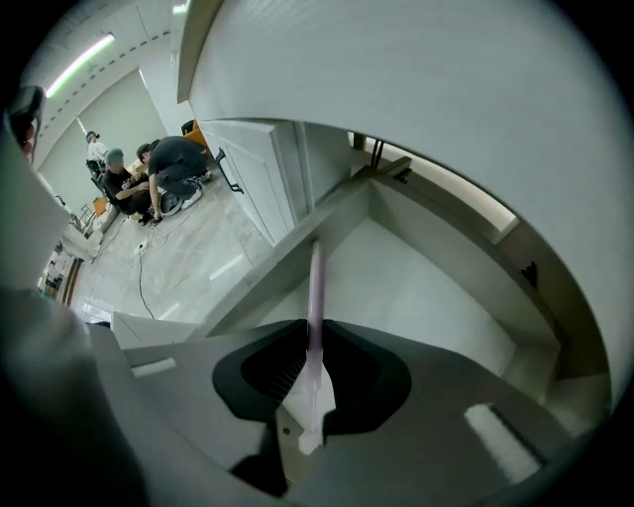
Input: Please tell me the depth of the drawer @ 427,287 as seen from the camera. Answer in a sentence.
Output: The camera is separated from the drawer @ 427,287 by 121 mm.
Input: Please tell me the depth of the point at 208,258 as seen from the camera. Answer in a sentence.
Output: The camera is separated from the point at 208,258 by 774 mm.
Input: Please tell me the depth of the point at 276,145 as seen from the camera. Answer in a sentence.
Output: The camera is separated from the point at 276,145 by 88 mm.
